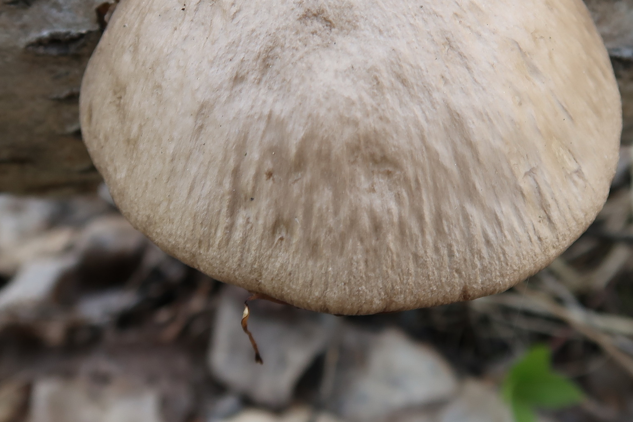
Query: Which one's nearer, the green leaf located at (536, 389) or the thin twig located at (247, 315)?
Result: That's the thin twig.
